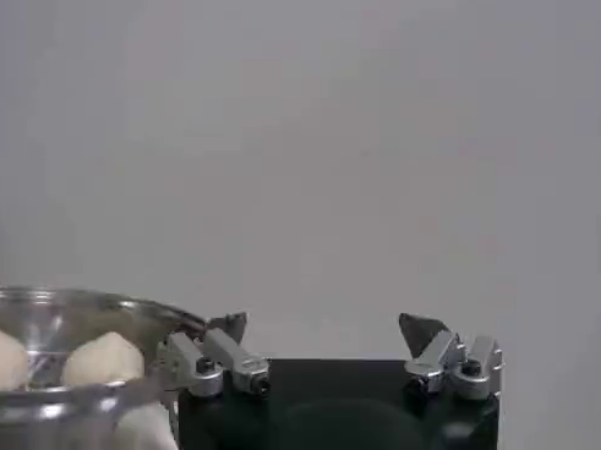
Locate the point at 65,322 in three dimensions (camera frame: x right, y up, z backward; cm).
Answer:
(-26.4, -10.9, -45.4)

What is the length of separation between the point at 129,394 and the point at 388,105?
0.49 meters

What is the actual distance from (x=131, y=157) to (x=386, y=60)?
0.49m

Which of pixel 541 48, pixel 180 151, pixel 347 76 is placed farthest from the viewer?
pixel 180 151

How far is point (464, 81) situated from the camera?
53.9cm

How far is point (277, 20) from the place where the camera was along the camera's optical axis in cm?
65.8

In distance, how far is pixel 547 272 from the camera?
1.565 feet

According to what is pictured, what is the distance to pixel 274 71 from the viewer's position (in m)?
0.66

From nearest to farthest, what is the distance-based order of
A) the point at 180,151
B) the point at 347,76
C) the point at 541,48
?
1. the point at 541,48
2. the point at 347,76
3. the point at 180,151

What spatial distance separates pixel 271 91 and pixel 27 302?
447mm

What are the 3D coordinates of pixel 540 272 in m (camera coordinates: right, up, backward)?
(0.289, -0.057, -0.480)

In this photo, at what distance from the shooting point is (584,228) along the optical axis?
1.522ft

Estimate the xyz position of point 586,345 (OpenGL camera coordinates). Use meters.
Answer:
(0.331, -0.139, -0.457)

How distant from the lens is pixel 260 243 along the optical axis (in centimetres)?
65.0

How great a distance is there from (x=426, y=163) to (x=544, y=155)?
5.55 inches

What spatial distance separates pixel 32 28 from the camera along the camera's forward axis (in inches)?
35.59

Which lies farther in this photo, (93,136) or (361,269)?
(93,136)

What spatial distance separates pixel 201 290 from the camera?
68.9 cm

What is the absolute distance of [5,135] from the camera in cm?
92.5

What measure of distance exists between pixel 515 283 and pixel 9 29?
1158 mm

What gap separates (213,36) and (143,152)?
24.4 cm

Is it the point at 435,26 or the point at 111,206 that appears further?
the point at 111,206

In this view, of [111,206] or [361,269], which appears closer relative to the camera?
[361,269]
